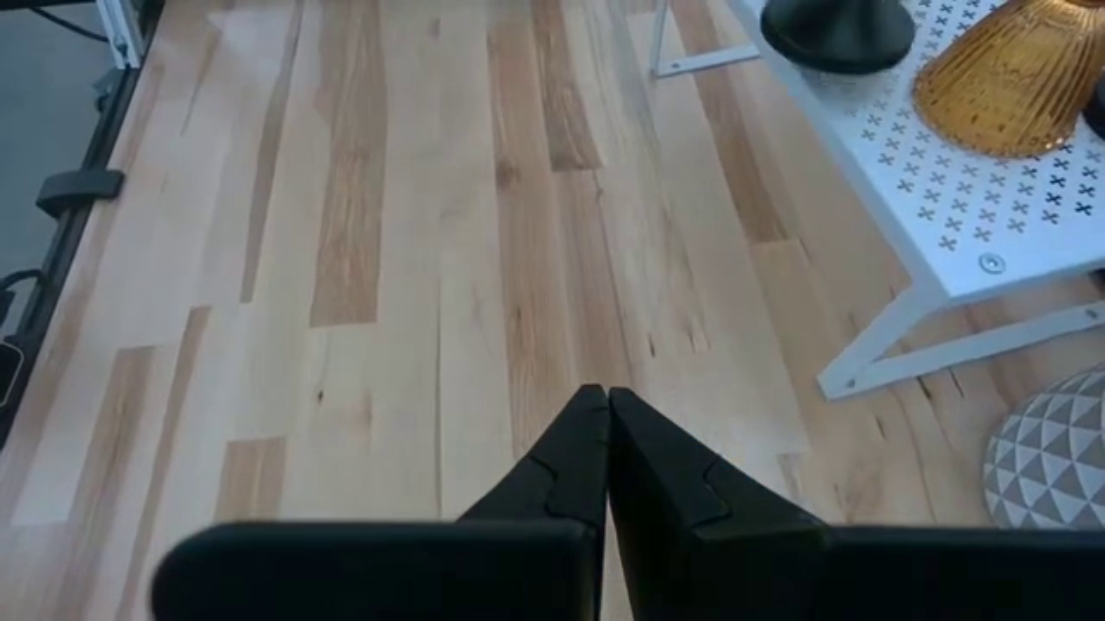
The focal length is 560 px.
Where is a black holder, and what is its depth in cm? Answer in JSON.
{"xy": [834, 35], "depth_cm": 25.6}
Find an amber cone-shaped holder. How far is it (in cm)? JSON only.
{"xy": [1003, 88], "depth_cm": 23.9}
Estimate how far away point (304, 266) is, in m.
0.41
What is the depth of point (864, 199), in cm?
25.6
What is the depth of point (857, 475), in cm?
32.2
